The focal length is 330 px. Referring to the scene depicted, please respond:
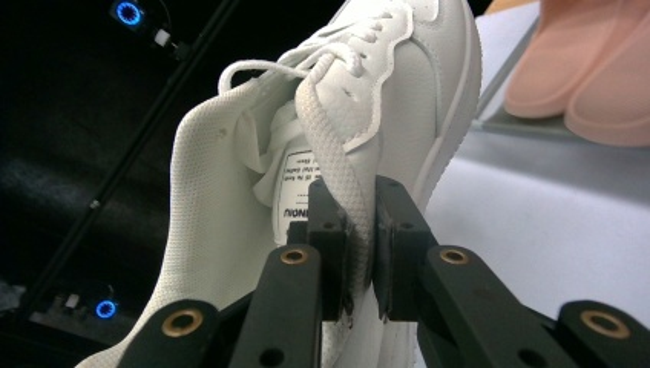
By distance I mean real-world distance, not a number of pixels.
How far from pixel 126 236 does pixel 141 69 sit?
1.803ft

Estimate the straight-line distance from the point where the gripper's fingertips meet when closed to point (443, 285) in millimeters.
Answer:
54

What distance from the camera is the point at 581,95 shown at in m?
0.273

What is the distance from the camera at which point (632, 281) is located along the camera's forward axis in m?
0.218

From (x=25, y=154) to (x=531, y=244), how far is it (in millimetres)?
1260

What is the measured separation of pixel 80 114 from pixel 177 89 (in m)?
0.287

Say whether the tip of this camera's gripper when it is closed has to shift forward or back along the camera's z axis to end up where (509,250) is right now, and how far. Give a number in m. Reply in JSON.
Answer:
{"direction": "forward", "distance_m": 0.184}

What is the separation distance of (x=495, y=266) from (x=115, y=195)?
1.133 meters

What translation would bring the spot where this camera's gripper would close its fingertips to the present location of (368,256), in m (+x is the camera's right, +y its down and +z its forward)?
(0.003, 0.012, -0.020)

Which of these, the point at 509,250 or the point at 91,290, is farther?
the point at 91,290

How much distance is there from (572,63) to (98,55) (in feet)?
3.700

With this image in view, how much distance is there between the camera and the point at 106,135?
1.020 meters

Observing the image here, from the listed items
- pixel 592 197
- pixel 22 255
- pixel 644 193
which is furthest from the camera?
pixel 22 255

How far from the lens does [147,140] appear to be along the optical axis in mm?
1054

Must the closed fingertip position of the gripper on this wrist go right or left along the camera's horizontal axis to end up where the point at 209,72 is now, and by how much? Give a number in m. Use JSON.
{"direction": "left", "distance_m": 0.378}

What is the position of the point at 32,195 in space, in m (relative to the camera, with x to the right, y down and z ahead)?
(-0.880, 0.033, 0.999)

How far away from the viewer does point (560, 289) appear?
0.250m

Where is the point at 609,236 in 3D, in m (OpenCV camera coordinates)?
(0.208, 0.038, 0.241)

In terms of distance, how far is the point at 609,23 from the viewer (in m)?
0.300

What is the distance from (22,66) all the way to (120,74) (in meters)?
0.234

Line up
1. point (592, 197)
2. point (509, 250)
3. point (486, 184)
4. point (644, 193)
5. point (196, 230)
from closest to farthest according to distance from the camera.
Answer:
point (196, 230) < point (644, 193) < point (592, 197) < point (509, 250) < point (486, 184)

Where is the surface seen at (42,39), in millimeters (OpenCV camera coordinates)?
(-771, -399, 905)

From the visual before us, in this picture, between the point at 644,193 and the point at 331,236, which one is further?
the point at 644,193

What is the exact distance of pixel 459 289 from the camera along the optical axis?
60 mm

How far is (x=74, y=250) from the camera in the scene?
1.063 meters

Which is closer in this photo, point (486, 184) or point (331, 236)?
point (331, 236)

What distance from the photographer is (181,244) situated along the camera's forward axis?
0.394ft
